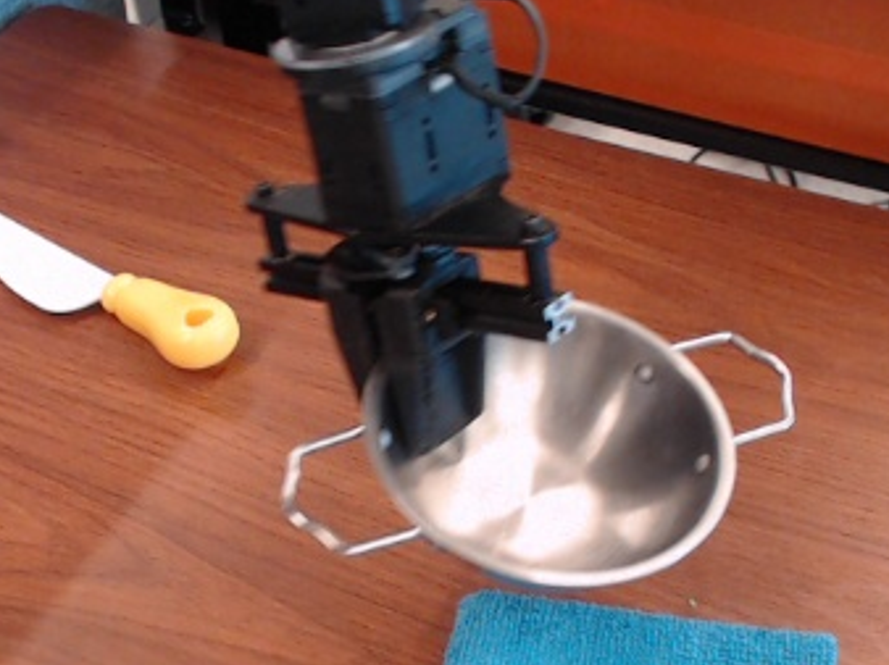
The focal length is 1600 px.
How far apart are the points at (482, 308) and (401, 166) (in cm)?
4.0
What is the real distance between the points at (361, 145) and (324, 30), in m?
0.028
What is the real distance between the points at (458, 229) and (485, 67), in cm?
4.7
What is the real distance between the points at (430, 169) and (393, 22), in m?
0.038
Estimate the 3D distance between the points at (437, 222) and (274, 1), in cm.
6.6
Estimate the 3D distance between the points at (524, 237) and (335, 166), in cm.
5.6
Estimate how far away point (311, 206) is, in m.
0.423
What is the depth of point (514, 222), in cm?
38.3
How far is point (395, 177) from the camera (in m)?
0.387
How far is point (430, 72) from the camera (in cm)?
38.7
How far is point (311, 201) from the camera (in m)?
0.426
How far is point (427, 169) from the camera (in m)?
0.394
